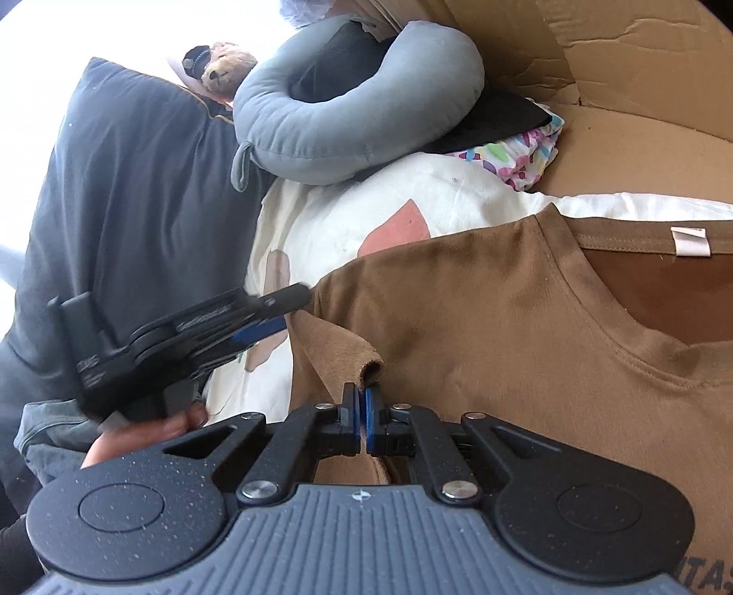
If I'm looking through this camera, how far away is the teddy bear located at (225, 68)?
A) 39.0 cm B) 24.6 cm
A
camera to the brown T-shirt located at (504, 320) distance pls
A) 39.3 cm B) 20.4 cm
B
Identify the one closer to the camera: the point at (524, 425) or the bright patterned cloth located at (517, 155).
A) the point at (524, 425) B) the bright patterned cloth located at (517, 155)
A
